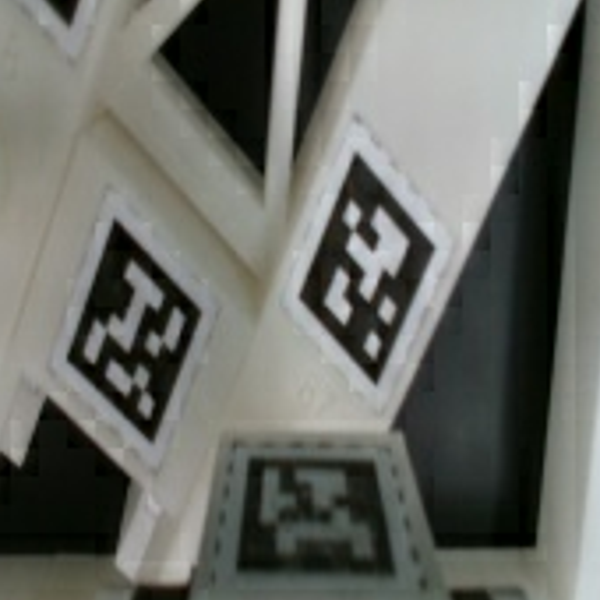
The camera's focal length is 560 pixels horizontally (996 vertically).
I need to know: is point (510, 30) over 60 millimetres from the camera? yep
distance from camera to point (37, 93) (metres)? Looks like 0.100 metres.
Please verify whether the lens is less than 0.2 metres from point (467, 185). yep
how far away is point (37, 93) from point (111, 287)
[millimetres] Around 24 millimetres.
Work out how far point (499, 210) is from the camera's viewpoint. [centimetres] 21.4 centimetres from the camera.
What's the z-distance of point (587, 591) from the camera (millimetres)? Point (587, 591) sits about 205 millimetres away.
